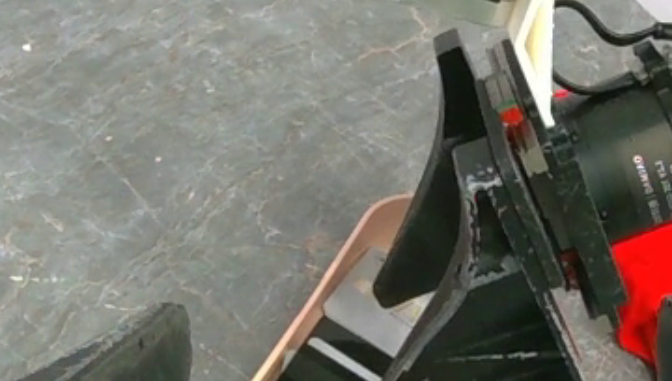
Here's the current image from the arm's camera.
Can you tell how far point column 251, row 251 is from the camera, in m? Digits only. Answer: 0.399
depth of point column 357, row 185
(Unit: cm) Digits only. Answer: 45.4
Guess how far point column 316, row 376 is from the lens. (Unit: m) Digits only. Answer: 0.344
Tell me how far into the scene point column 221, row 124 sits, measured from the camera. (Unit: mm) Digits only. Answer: 453
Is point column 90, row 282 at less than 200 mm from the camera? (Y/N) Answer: N
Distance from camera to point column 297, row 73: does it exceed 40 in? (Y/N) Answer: N
